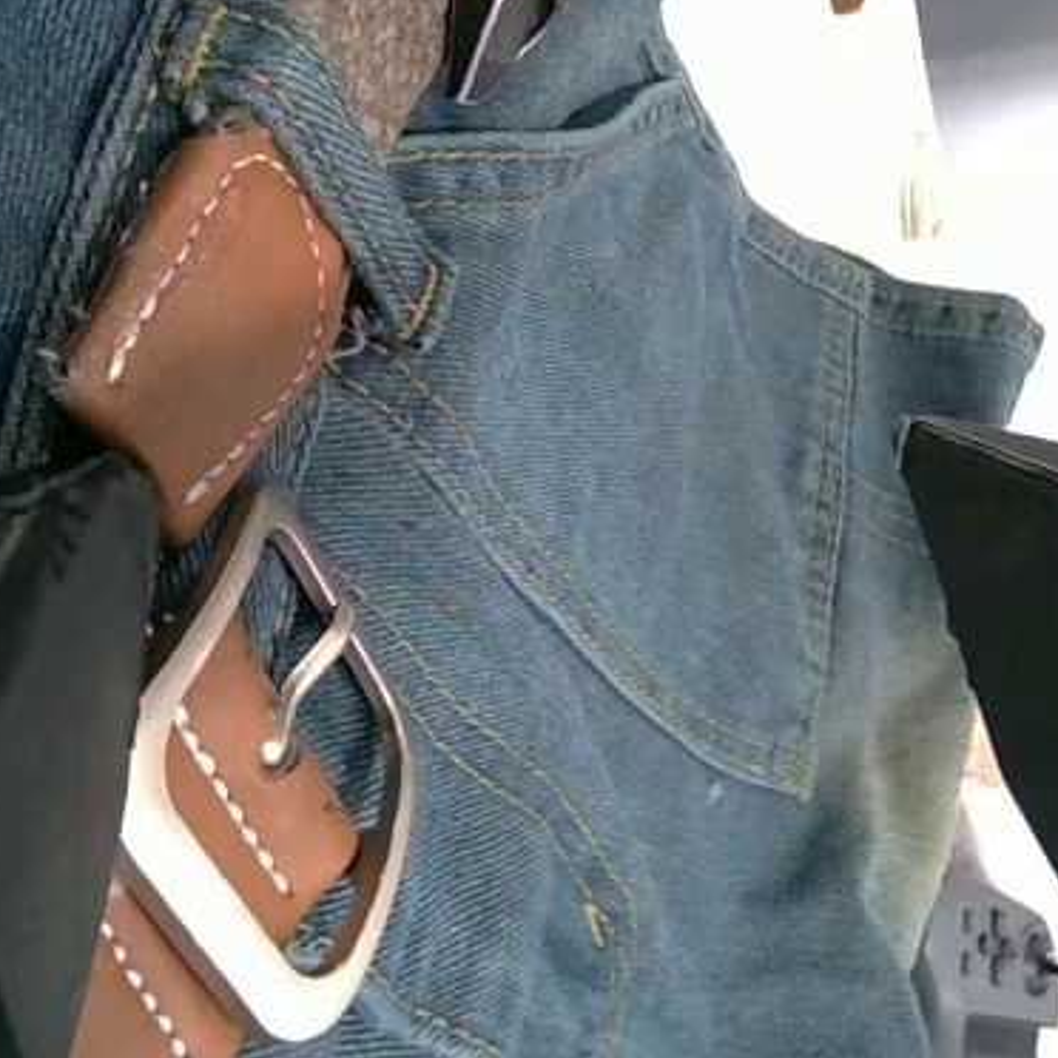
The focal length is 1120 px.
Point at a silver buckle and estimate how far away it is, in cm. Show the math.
Location: (280, 1002)
Edges: (225, 1001), (321, 560)
Span in pixels = √((321 − 225)² + (1001 − 560)²) = 451 px
Physical span ≈ 4.3 cm
Depth = focal length × physical span / span in pixels = 1120 × 4.3 / 451 = 10.7 cm
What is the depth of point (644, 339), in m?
0.22
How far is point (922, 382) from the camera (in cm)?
30.8
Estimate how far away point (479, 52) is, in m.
0.14
